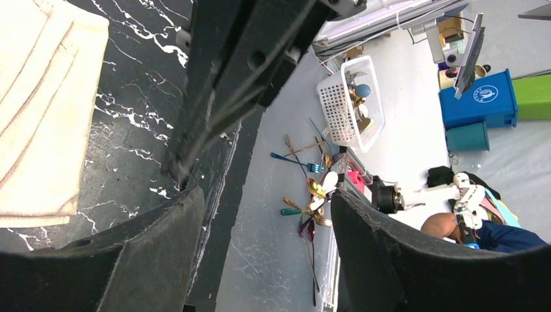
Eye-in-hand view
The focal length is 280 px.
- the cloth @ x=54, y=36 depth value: 307mm.
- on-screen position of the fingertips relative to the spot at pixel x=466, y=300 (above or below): Above.
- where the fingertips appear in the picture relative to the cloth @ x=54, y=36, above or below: Below.
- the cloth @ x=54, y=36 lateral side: Left.
